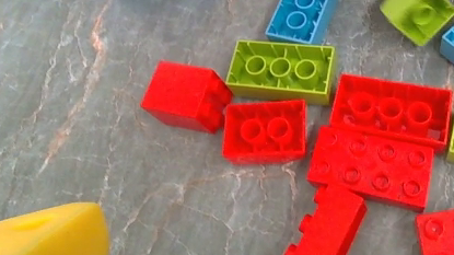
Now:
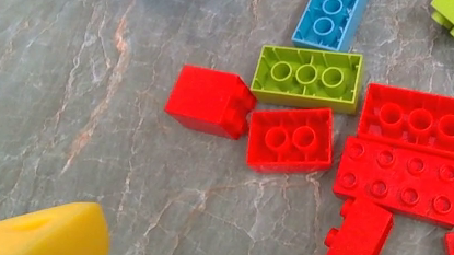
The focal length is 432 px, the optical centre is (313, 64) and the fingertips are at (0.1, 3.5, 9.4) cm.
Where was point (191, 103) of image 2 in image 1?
[168, 98]
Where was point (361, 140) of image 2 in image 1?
[334, 129]
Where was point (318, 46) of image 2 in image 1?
[292, 39]
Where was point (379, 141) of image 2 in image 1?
[351, 130]
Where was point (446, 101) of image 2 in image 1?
[415, 89]
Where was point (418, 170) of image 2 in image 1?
[389, 156]
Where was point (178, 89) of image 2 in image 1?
[155, 85]
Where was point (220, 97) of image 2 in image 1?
[196, 92]
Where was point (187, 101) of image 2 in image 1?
[164, 97]
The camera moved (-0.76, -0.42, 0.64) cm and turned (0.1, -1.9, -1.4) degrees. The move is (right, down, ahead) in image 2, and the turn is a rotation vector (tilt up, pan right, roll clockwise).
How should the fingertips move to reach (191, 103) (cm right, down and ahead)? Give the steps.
Match in image 1: (168, 98)
Lens distortion: small
Corrected for the turn = (168, 98) rotated by (-0.1, 1.9, 1.4) degrees = (183, 95)
Shift in x = 183 - 191 = -8 px, too small to triangulate
Depth by eye: about 25.3 cm
Right of the camera = (x - centre x) * depth / focal length = (191 - 313) * 25.3 / 432 = -7.1 cm
Down from the camera = (y - centre y) * depth / focal length = (103 - 64) * 25.3 / 432 = 2.3 cm
From the fingertips = (right, down, depth) - fingertips = (-7.1, 2.3, 25.3) - (0.1, 3.5, 9.4) = (-7.2, -1.2, 15.9) cm
Between the fingers? no
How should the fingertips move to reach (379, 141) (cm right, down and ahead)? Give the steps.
Match in image 1: (351, 130)
Lens distortion: small
Corrected for the turn = (351, 130) rotated by (-0.1, 1.9, 1.4) degrees = (364, 132)
Shift in x = 364 - 379 = -15 px
Pixels from centre = 364 - 313 = 51 px
Depth = (focal length * move right - pixels from centre * move ahead) / shift = (432 * (-0.76) - 51 * 0.64) / (-15) = (-328.32 - 32.64) / (-15) = -360.96 / (-15) = 24.1 cm
Right of the camera = (x - centre x) * depth / focal length = (379 - 313) * 24.1 / 432 = 3.7 cm
Down from the camera = (y - centre y) * depth / focal length = (141 - 64) * 24.1 / 432 = 4.3 cm
From the fingertips = (right, down, depth) - fingertips = (3.7, 4.3, 24.1) - (0.1, 3.5, 9.4) = (3.6, 0.8, 14.7) cm
Between the fingers? no
